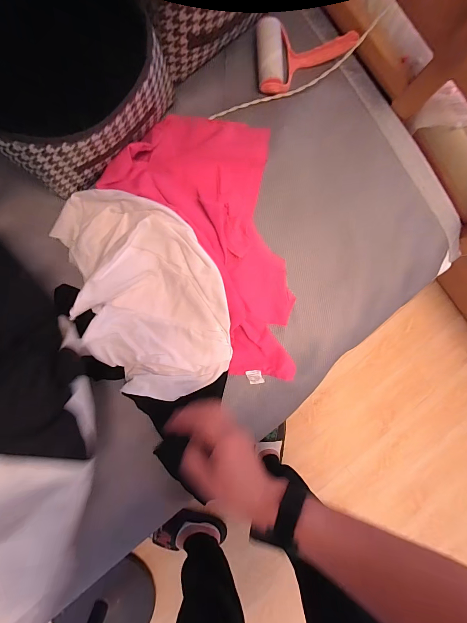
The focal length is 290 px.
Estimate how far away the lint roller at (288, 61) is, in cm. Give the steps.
Edges: (256, 37), (359, 37)
Actual size: about 18.7 cm
Apparent size = 359 - 256 = 103 px
Distance = focal length * actual size / apparent size = 290 * 18.7 / 103 = 52.7 cm
